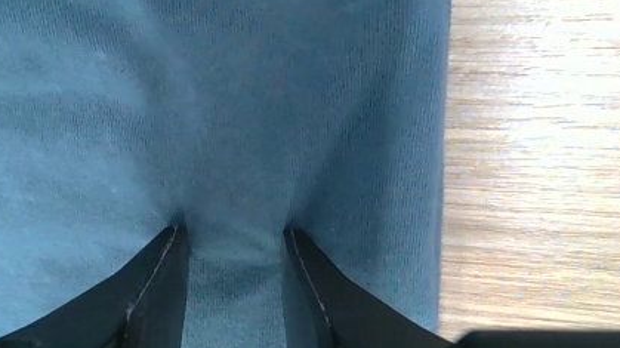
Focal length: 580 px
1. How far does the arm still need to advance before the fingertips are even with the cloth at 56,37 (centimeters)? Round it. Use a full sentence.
Looking down the gripper's axis, the fingertips are behind the cloth at 56,37 by 2 cm.
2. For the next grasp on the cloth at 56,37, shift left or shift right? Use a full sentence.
The side of the gripper that the cloth at 56,37 is on is the left.
